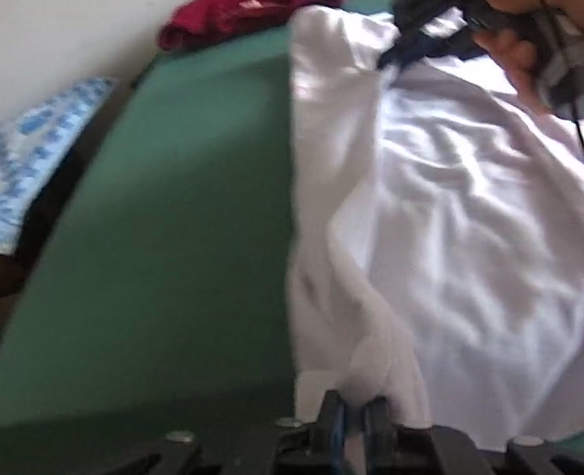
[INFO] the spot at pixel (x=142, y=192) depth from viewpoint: 0.430 m
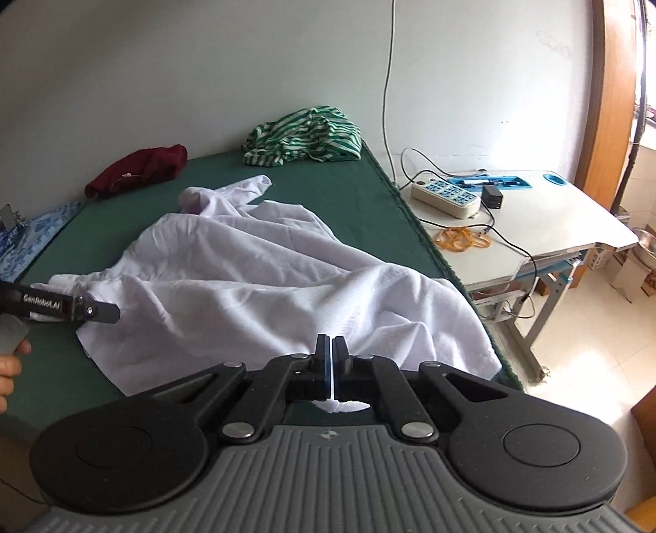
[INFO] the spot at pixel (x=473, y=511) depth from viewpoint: 0.033 m
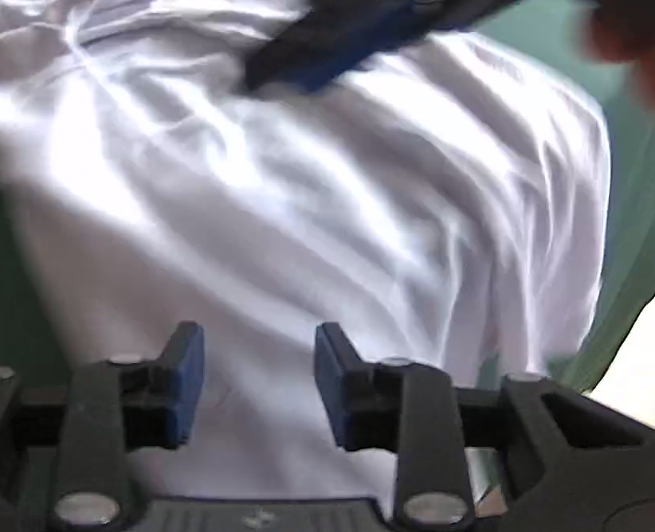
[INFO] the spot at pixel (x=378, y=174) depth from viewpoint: 0.238 m
